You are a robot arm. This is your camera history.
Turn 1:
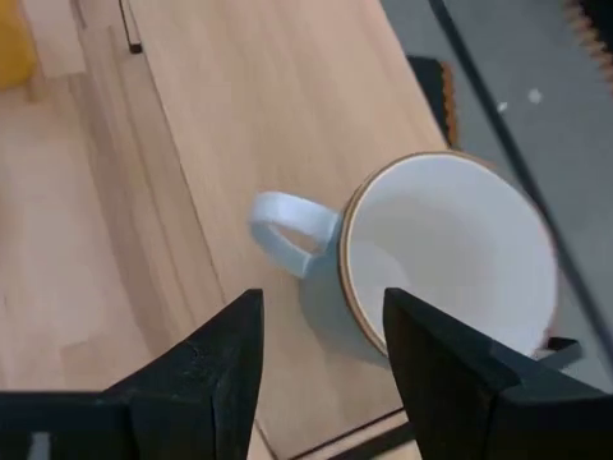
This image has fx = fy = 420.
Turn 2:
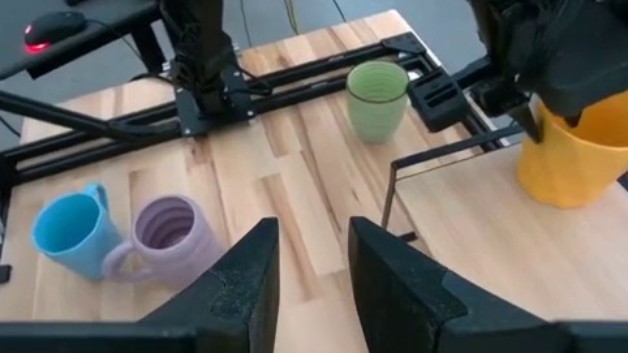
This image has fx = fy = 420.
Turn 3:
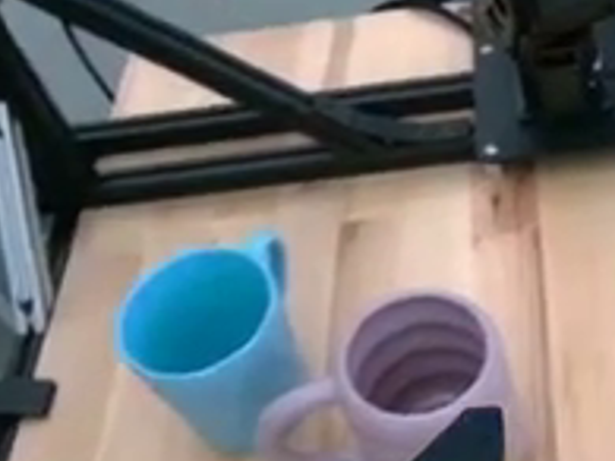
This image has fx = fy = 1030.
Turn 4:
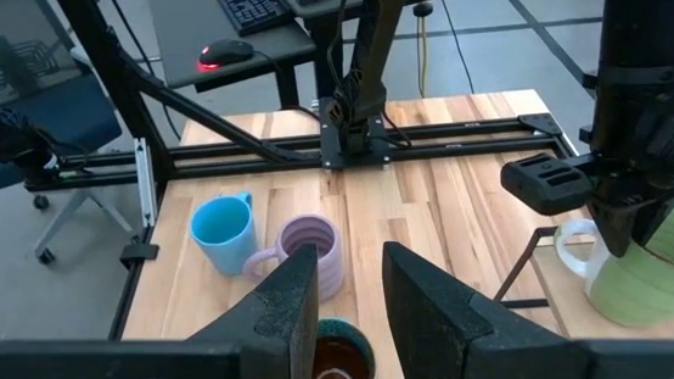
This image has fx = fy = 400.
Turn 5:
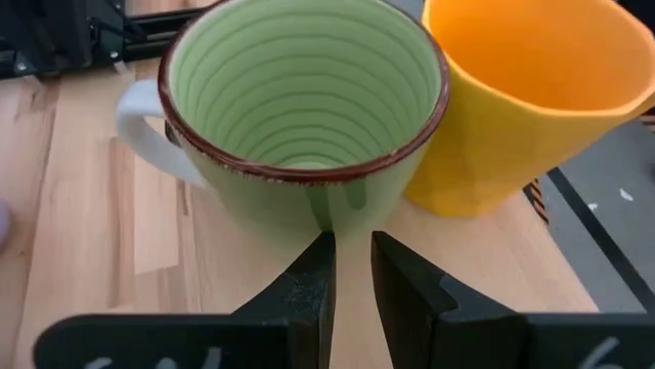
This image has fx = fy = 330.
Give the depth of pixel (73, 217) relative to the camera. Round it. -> about 34 centimeters
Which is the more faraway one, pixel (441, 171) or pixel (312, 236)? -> pixel (441, 171)
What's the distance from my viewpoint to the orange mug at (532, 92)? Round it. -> about 17 centimeters
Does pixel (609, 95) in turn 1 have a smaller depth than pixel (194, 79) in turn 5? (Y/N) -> N
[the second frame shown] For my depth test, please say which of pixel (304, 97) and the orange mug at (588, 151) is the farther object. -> pixel (304, 97)
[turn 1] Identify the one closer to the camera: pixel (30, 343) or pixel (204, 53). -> pixel (204, 53)
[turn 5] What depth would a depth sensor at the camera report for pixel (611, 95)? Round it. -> about 13 centimeters
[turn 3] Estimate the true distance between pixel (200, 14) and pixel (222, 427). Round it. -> about 175 centimeters
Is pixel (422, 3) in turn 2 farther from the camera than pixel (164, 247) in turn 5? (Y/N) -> Y
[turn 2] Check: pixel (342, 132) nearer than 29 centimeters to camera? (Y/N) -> N
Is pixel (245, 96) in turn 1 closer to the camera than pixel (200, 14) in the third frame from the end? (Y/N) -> Y
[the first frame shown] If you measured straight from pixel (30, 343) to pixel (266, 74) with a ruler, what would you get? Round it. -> about 30 centimeters
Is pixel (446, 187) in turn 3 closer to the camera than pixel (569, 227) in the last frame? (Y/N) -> Y
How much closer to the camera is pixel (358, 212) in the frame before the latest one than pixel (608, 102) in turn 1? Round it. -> 112 centimeters
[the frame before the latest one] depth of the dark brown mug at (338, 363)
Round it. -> about 47 centimeters
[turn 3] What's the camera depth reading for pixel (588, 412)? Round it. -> about 57 centimeters
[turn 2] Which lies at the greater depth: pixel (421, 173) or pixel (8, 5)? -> pixel (8, 5)
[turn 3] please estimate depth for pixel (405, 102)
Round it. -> about 76 centimeters
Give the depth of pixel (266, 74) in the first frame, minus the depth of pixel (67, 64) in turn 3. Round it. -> -58 centimeters
